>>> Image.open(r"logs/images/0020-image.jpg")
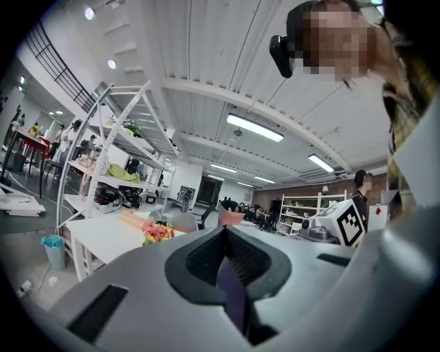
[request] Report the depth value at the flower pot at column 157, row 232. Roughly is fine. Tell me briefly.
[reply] Roughly 0.4 meters from the viewpoint.
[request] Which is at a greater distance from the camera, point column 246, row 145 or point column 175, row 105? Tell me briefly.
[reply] The farther one is point column 246, row 145.
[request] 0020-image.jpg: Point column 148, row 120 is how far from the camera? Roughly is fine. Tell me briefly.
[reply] I'd say 1.2 meters.
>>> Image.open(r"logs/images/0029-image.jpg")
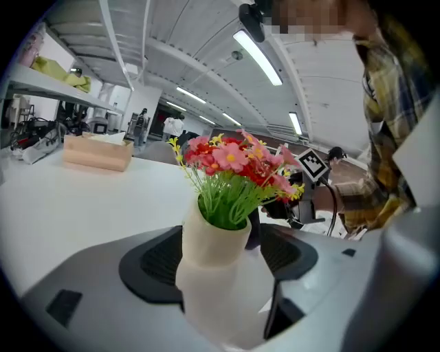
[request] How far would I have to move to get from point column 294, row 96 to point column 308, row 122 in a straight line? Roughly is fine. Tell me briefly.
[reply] 1.0 meters or so.
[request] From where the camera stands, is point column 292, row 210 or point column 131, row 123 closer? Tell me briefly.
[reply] Point column 292, row 210 is closer.
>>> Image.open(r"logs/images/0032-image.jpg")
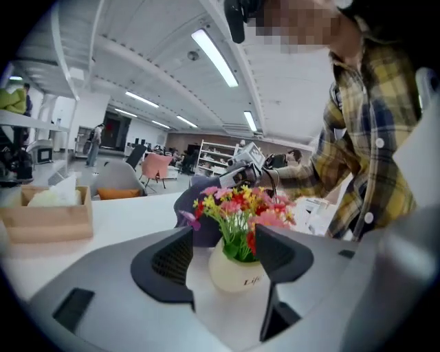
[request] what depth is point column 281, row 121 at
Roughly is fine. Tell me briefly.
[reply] Around 3.1 meters.
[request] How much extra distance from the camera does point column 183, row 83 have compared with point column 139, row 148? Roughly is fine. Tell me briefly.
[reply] Roughly 0.9 meters.
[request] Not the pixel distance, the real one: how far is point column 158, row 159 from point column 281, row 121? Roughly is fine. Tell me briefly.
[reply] About 3.9 meters, straight-line.
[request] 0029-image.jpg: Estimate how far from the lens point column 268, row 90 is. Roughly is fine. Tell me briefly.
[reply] About 2.1 meters.
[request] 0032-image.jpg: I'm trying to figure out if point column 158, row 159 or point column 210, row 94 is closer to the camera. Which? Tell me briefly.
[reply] That would be point column 158, row 159.
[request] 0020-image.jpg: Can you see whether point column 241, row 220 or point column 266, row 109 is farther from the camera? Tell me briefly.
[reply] Point column 241, row 220 is deeper.
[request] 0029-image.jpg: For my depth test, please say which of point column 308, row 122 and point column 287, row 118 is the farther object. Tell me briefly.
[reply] Point column 287, row 118 is further away.
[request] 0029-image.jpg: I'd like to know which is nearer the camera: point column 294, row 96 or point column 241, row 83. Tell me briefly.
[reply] Point column 294, row 96 is closest.
